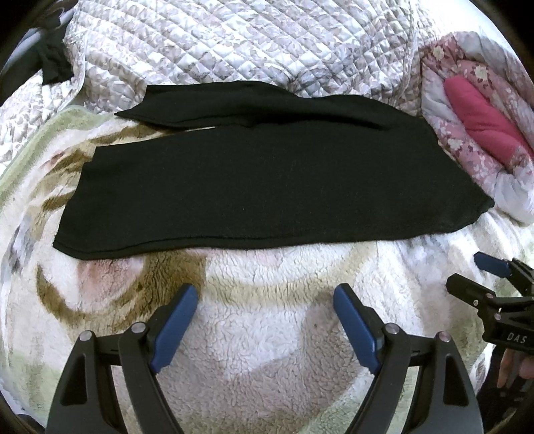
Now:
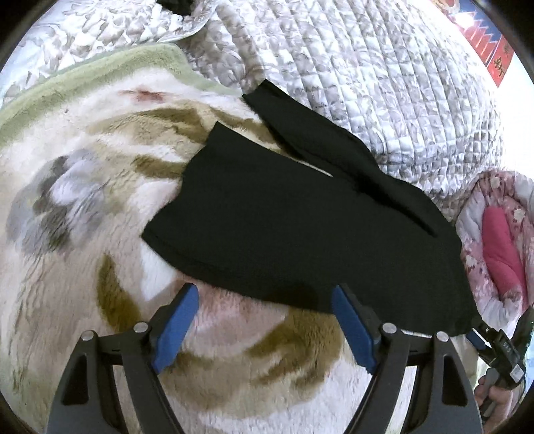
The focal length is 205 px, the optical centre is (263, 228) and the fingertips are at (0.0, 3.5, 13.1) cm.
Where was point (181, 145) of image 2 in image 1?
[71, 178]
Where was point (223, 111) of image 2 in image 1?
[101, 136]
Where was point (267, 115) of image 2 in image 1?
[143, 114]
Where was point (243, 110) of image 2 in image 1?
[119, 125]
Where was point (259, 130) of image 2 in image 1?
[136, 131]
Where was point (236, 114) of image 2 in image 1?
[112, 132]
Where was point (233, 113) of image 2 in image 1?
[109, 132]
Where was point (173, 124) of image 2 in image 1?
[65, 168]
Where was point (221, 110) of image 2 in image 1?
[99, 136]
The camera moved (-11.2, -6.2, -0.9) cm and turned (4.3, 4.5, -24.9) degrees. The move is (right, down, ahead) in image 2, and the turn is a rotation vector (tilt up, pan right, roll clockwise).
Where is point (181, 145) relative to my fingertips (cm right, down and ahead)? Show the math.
Same point in image 1: (71, 178)
Lens distortion: too large to triangulate
Depth ~ 14.1 cm
Right of the camera ~ -6.4 cm
Down from the camera ~ -6.5 cm
Offset = (right, down, depth) - fingertips = (-6.4, -6.5, 14.1) - (0.0, 3.5, 13.1) = (-6.4, -10.0, 1.0) cm
Is that point where the fingertips would close? no
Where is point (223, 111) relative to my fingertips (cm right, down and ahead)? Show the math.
Same point in image 1: (101, 136)
Lens distortion: too large to triangulate
Depth ~ 18.3 cm
Right of the camera ~ -4.1 cm
Down from the camera ~ -12.1 cm
Offset = (right, down, depth) - fingertips = (-4.1, -12.1, 18.3) - (0.0, 3.5, 13.1) = (-4.1, -15.6, 5.2) cm
Is that point where the fingertips would close? no
